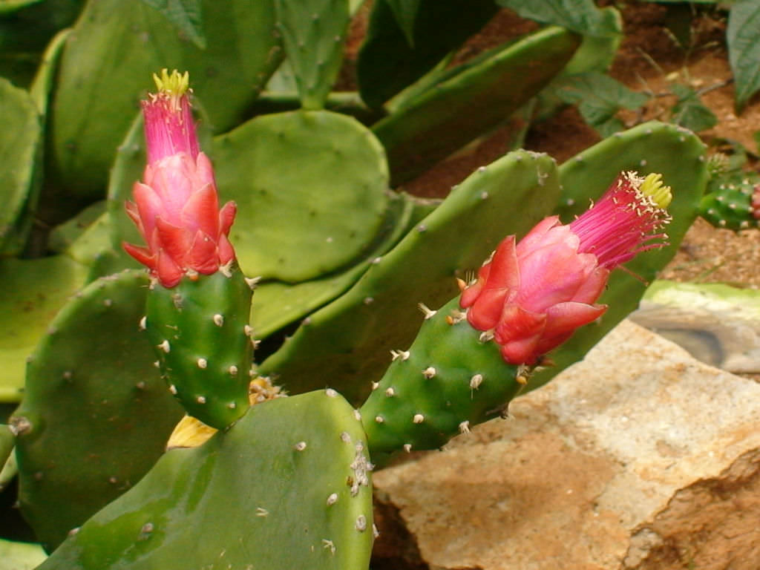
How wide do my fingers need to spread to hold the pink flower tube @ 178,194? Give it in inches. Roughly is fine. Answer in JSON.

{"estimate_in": 1}

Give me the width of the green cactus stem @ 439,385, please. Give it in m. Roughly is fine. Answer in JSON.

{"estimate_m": 0.02}

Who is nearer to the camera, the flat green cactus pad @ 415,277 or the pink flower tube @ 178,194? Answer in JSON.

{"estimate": "pink flower tube"}

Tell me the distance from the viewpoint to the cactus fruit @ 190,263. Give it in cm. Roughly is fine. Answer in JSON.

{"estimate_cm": 30}

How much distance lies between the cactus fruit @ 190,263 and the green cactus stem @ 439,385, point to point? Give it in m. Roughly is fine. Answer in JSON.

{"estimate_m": 0.06}

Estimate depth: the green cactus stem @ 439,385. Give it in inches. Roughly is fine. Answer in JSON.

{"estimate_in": 12}

